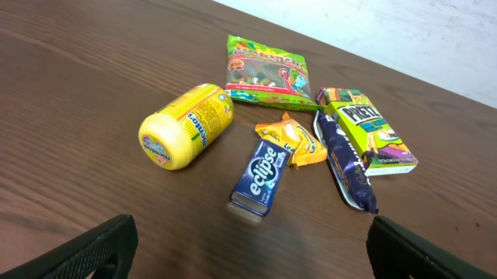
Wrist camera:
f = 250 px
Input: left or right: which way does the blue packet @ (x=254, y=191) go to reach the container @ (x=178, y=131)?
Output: Left
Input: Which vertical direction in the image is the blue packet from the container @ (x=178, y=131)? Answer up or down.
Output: Down
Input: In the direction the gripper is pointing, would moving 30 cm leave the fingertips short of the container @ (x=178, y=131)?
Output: No
